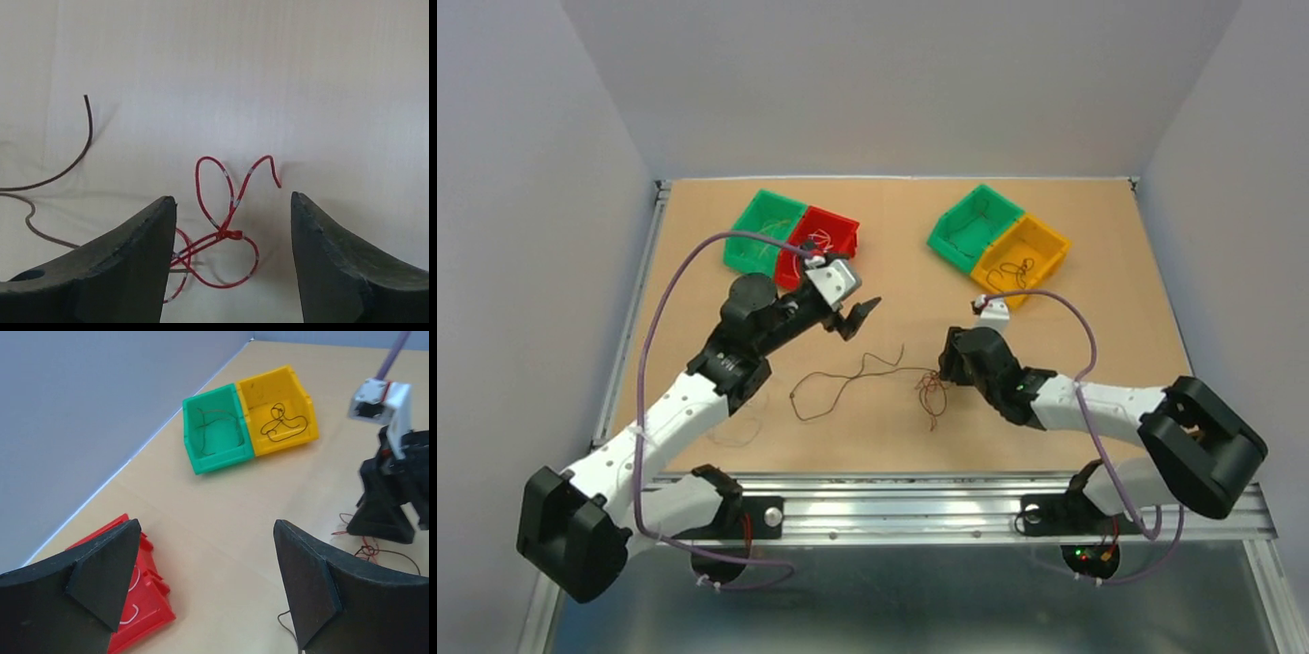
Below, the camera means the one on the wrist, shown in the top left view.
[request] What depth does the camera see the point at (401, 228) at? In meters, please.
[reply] 0.159 m
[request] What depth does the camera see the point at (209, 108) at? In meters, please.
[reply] 0.192 m
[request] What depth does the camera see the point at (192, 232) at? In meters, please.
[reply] 0.193 m
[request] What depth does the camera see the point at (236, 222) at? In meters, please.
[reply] 0.185 m
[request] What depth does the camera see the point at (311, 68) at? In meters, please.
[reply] 0.175 m
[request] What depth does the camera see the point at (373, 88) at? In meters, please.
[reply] 0.165 m
